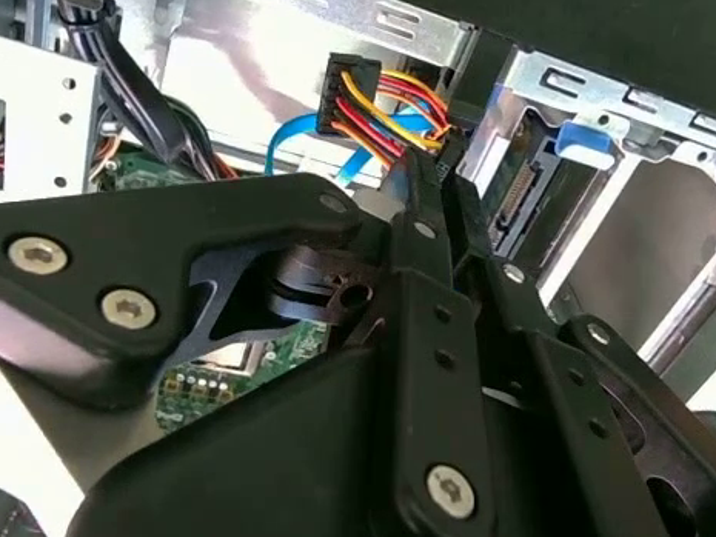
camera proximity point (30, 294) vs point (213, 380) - point (30, 294)
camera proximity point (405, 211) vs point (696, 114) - point (405, 211)
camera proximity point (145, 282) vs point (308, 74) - point (145, 282)
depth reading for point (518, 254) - 20.5 cm
